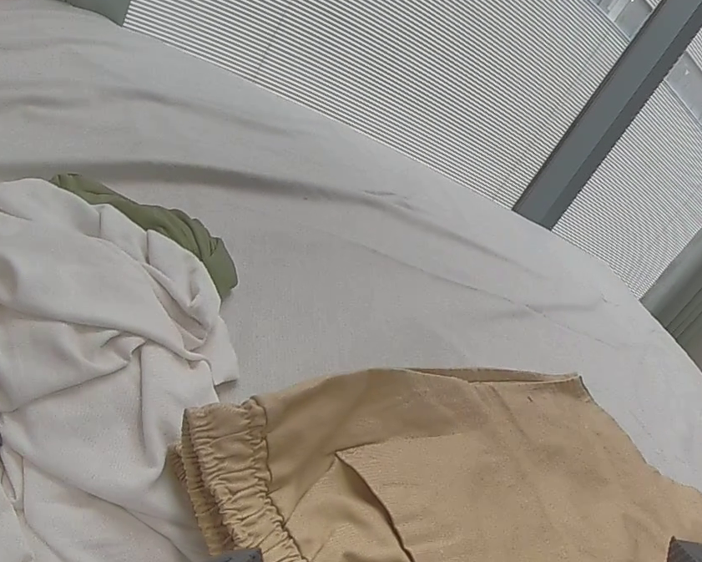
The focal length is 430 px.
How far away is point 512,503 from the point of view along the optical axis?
0.247 m

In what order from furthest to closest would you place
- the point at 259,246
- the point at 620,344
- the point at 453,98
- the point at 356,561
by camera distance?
1. the point at 453,98
2. the point at 620,344
3. the point at 259,246
4. the point at 356,561

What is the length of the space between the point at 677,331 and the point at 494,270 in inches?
60.43

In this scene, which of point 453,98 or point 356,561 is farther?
point 453,98

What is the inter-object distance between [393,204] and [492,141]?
0.769 metres

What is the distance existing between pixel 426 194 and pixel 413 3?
584mm

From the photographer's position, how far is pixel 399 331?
1.340ft

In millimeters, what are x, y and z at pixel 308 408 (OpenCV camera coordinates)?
(-21, 59, 201)

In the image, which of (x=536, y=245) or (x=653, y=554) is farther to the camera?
(x=536, y=245)

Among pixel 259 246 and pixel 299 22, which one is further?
pixel 299 22

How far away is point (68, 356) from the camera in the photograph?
0.607ft

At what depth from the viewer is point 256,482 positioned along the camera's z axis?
0.166m

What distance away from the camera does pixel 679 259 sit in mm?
1455

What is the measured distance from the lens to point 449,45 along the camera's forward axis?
3.655 ft

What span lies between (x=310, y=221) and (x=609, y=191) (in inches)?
50.25

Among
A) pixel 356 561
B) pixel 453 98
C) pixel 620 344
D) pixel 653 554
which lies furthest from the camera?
pixel 453 98

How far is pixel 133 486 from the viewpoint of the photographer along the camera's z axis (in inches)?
6.49

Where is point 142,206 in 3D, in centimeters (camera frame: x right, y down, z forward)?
(-15.7, -5.7, 32.0)

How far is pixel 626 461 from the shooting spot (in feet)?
1.230

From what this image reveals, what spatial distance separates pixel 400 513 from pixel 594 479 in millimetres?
257

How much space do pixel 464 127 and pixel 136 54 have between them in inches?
35.08

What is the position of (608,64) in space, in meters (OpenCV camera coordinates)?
(0.789, -0.733, 1.170)

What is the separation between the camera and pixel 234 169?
0.508 metres
